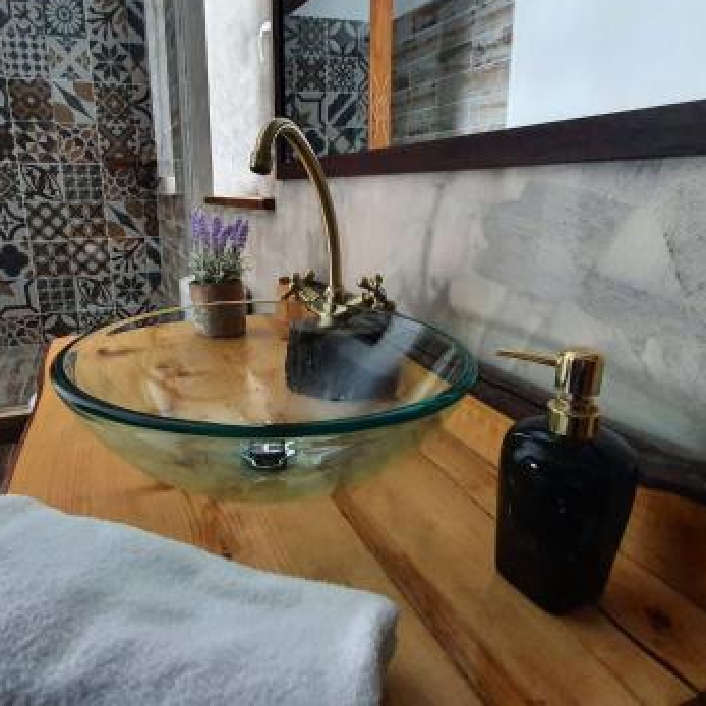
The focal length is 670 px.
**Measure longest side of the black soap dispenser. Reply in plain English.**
The maximum extent of the black soap dispenser is roughly 19.2 cm.

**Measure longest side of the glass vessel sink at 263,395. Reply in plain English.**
The maximum extent of the glass vessel sink at 263,395 is roughly 43.3 cm.

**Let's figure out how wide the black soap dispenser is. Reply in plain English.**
The width of the black soap dispenser is 9.6 cm.

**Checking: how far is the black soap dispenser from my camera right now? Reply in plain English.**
The distance between the lens and the black soap dispenser is 47.6 cm.

